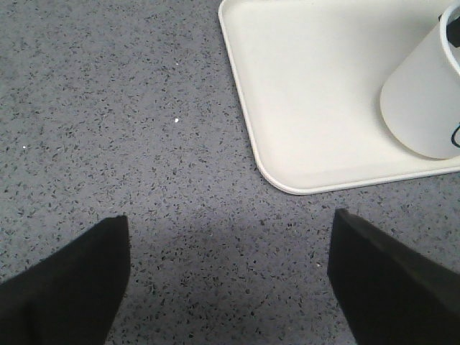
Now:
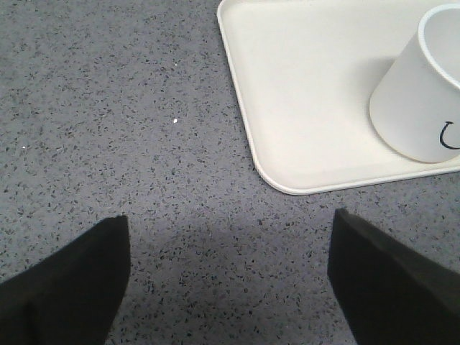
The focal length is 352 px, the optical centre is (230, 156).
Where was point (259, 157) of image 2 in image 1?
[261, 157]
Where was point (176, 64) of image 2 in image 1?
[177, 63]
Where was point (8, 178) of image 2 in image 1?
[8, 178]
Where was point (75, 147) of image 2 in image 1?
[76, 147]
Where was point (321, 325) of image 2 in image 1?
[324, 327]
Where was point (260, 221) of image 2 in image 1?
[262, 221]
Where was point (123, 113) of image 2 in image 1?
[124, 112]
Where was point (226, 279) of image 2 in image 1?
[228, 280]
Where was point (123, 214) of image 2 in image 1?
[124, 214]
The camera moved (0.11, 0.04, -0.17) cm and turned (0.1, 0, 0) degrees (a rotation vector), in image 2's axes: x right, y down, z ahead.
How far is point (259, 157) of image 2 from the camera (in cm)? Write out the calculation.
Same point in image 1: (261, 157)
Lens distortion: small
Without the rotation = (261, 157) rotated by (-0.1, 0, 0) degrees = (261, 158)
Disparity in x = 261 - 259 = 2 px, too small to triangulate
Depth ~ 27.8 cm
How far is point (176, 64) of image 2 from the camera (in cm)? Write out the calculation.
Same point in image 1: (177, 63)
Lens distortion: small
Without the rotation = (177, 63) rotated by (-0.1, 0, 0) degrees = (177, 64)
Disparity in x = 177 - 176 = 1 px, too small to triangulate
Depth ~ 31.7 cm
